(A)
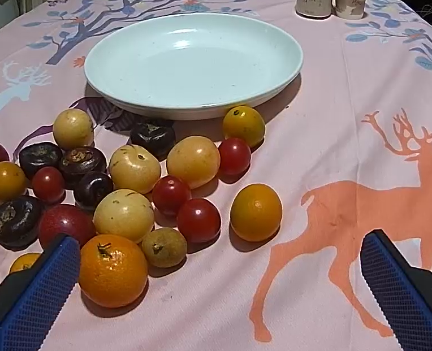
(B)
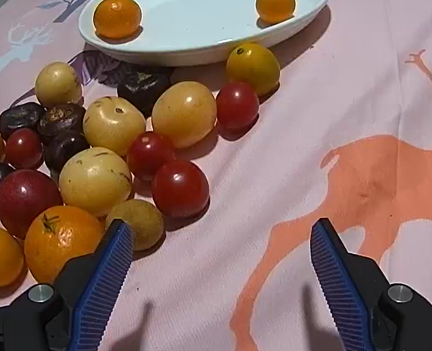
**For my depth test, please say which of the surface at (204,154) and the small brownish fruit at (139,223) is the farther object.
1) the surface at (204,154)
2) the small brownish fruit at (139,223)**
1) the surface at (204,154)

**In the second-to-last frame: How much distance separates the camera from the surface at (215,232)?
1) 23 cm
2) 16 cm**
1) 23 cm

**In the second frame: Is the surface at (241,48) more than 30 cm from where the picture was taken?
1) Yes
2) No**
2) No

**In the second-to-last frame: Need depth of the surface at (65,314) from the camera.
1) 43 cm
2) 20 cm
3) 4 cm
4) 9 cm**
2) 20 cm

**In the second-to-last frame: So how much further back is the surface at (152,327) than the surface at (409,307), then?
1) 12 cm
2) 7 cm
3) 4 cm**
1) 12 cm

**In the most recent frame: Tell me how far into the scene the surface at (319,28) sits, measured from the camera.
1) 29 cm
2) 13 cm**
1) 29 cm

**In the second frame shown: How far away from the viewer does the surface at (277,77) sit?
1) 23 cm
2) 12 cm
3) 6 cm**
1) 23 cm

